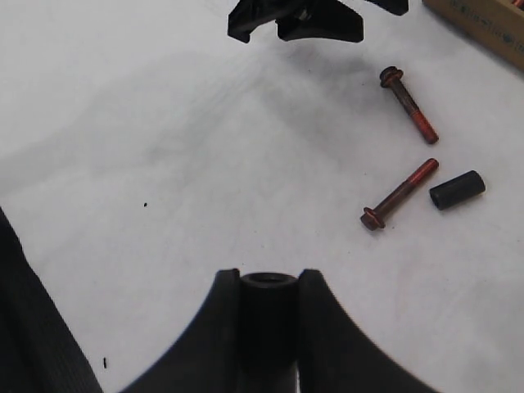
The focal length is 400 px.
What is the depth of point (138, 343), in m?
0.34
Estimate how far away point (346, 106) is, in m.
0.35
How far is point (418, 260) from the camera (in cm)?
29.8
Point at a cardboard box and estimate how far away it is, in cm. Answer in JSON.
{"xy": [494, 22], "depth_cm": 31.0}
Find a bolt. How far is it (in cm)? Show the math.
Pixel: (373, 217)
Endpoints: (366, 226), (433, 158)
Size in the image = √((433 - 366)² + (226 - 158)²) = 95 px
Actual size ≈ 7.3 cm
Distance = focal length × actual size / size in the image = 400 × 7.3 / 95 = 30.7 cm
